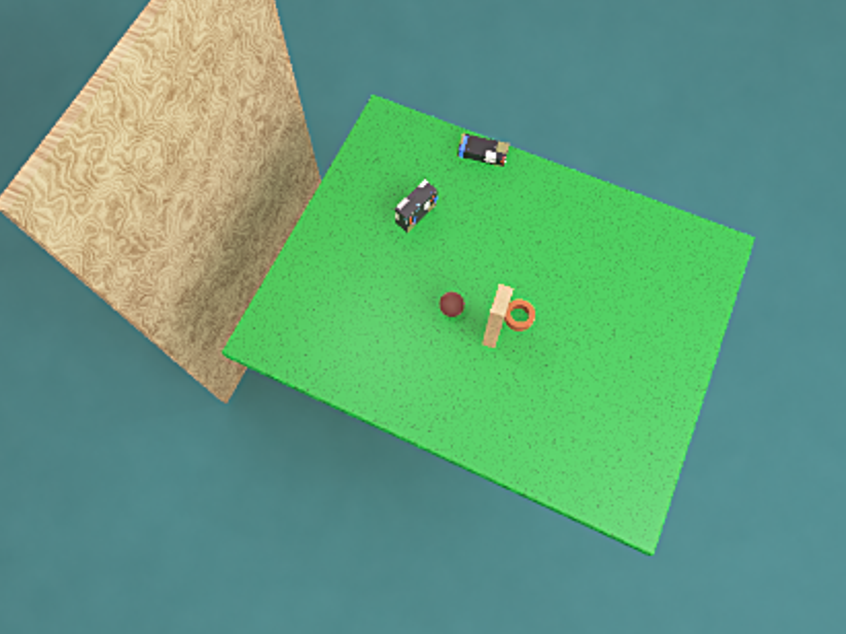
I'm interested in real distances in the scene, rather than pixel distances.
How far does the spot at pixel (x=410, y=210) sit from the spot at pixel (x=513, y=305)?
238 millimetres.
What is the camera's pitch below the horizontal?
70 degrees.
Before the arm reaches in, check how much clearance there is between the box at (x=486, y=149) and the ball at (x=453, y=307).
274 millimetres.
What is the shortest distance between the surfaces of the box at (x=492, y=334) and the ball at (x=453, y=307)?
46 millimetres.
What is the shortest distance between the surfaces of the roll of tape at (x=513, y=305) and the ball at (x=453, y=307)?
68 millimetres.
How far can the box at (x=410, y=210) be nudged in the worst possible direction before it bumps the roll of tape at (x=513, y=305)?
222 millimetres.
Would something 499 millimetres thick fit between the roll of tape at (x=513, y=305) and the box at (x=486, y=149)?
No.
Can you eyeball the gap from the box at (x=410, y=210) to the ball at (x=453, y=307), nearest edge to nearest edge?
141 millimetres.
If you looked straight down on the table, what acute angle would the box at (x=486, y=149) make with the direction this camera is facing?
74 degrees.
